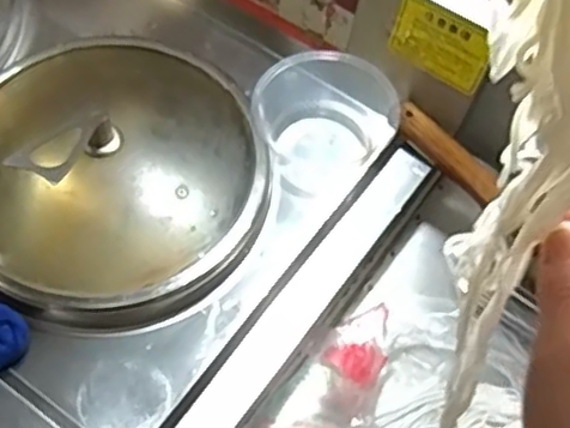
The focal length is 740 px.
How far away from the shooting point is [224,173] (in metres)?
0.733

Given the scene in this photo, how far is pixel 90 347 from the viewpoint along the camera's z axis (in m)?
0.680

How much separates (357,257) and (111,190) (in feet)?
0.810

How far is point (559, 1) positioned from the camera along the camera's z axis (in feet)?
0.763

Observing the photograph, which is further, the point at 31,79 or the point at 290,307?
the point at 31,79

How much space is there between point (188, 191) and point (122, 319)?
0.452ft

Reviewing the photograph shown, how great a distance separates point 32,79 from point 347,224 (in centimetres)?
36.8

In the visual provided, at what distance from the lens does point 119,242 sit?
2.293 feet

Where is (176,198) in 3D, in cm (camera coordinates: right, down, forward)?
(-10.5, -1.4, 71.0)

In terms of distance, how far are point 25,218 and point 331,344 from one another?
321 mm

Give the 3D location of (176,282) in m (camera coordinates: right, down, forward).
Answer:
(-0.102, 0.064, 0.685)

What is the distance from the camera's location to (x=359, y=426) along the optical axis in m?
0.680

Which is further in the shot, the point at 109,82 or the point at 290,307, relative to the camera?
the point at 109,82

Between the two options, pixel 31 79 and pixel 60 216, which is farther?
pixel 31 79

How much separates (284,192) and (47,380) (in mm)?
299

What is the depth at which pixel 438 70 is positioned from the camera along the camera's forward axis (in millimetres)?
751

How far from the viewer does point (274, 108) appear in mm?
806

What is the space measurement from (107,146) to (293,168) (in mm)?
196

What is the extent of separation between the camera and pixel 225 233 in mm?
711

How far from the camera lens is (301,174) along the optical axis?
79.1 centimetres

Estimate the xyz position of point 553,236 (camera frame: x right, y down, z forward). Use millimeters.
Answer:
(111, 10, 321)
